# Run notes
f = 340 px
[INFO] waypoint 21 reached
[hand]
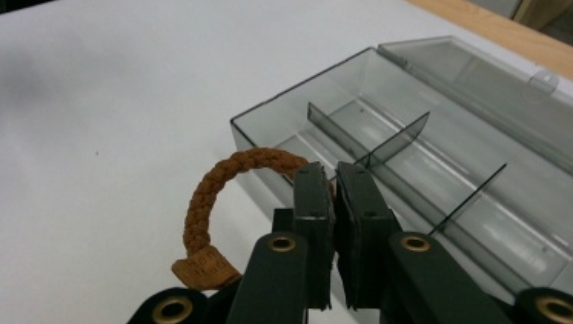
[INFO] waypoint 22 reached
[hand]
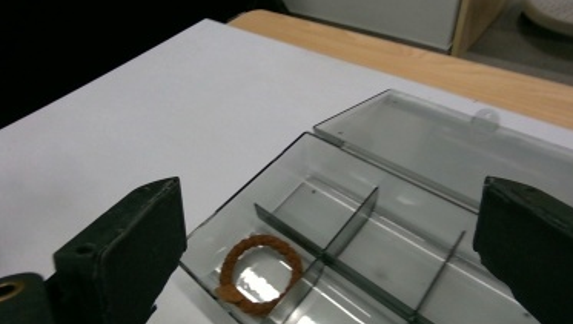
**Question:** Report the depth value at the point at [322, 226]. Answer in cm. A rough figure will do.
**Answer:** It's roughly 23 centimeters from the lens.

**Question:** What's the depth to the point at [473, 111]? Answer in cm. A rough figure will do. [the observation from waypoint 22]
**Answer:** I'd say 29 centimeters.

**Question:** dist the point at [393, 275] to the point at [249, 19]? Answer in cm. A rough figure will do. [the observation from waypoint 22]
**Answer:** Around 47 centimeters, point to point.

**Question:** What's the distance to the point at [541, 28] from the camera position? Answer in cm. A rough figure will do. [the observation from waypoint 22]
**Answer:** Maybe 146 centimeters.

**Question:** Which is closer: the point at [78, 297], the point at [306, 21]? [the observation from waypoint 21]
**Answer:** The point at [78, 297] is closer to the camera.

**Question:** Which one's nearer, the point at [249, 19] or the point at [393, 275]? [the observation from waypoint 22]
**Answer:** The point at [393, 275] is closer.

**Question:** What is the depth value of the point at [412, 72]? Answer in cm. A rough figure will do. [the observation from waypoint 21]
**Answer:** Close to 23 centimeters.

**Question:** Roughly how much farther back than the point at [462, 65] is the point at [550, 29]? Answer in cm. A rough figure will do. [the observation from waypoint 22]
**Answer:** The gap is 106 centimeters.

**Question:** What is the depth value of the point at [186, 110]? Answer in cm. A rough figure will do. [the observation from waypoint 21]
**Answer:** 27 centimeters from the camera.

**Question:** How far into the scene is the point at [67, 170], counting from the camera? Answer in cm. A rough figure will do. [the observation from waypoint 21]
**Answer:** 24 centimeters or so.

